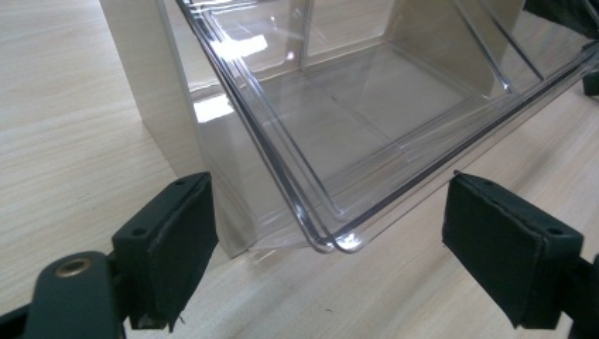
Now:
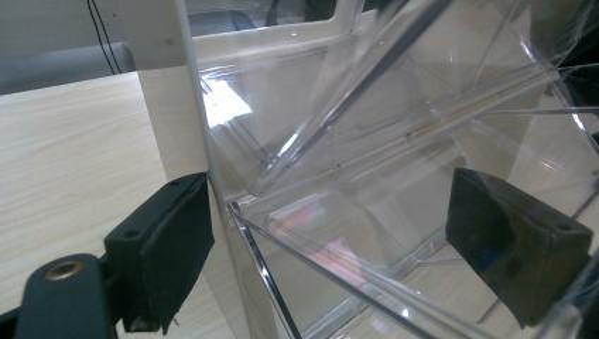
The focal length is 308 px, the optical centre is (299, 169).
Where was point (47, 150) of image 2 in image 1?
out of view
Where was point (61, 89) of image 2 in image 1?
out of view
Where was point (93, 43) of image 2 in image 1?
out of view
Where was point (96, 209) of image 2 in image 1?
[45, 104]
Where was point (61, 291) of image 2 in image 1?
on the gripper
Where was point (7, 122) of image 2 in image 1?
out of view
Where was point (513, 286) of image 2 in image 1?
on the gripper
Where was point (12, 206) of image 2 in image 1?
out of view
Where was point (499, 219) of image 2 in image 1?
on the gripper
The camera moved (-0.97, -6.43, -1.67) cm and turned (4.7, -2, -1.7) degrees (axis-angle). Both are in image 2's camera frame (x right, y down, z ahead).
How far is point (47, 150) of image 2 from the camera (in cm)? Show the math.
In image 1: out of view, so can't triangulate
Estimated depth ≈ 27.7 cm
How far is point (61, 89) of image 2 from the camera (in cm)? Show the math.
In image 1: out of view, so can't triangulate
Estimated depth ≈ 34.5 cm
